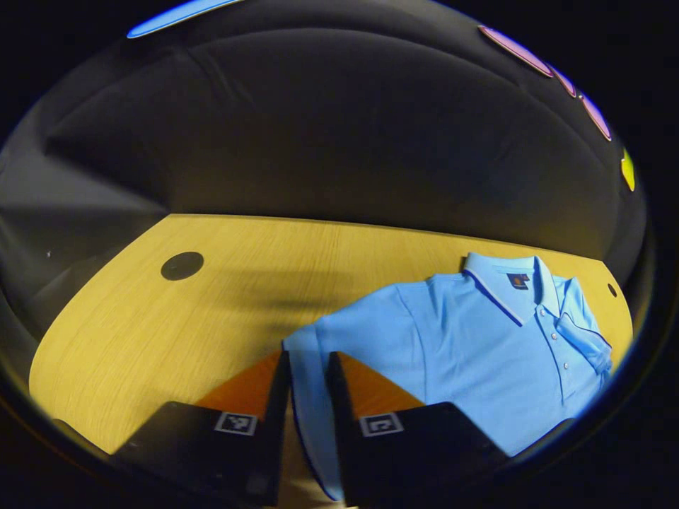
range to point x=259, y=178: 23cm.
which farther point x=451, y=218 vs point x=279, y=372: Point x=451, y=218.
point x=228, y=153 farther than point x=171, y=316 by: 4cm.
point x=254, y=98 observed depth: 15cm.
